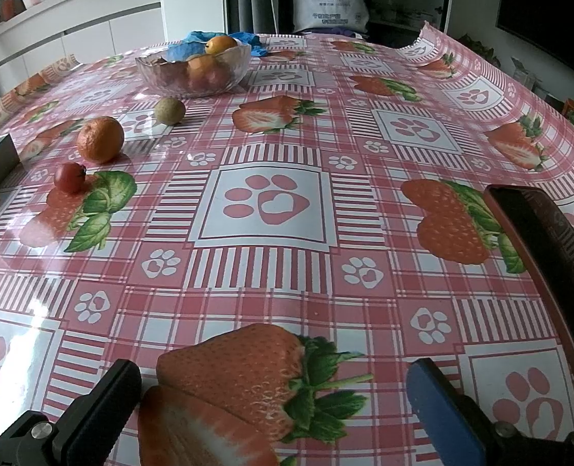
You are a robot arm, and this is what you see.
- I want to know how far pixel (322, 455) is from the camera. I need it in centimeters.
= 8.6
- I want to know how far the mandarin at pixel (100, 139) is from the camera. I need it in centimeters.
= 19.6
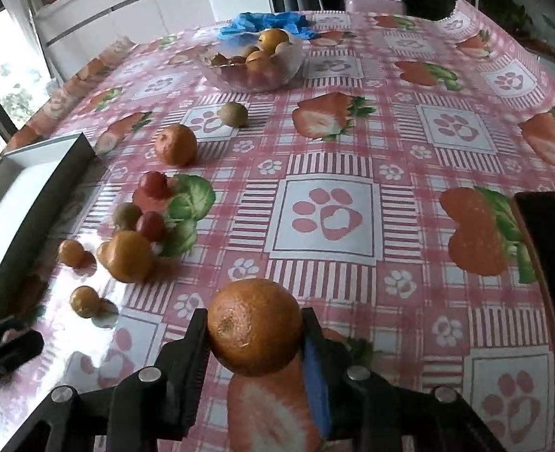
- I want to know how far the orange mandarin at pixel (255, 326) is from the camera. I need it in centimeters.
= 9.4
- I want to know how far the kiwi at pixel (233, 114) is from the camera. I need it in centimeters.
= 26.7
